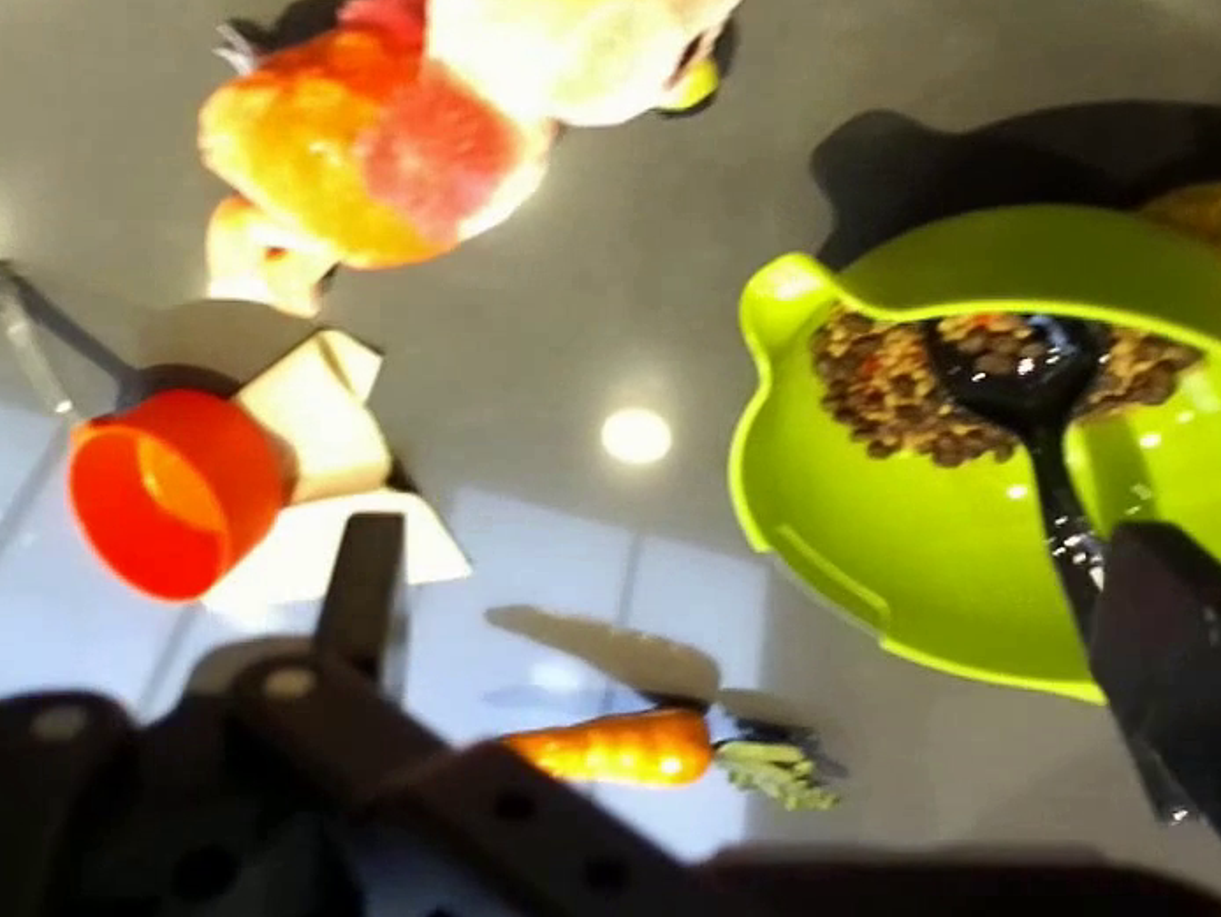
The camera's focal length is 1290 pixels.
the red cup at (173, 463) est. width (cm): 9.4
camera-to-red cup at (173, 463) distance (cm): 57.3
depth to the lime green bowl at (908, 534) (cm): 49.1
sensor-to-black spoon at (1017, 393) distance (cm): 44.5
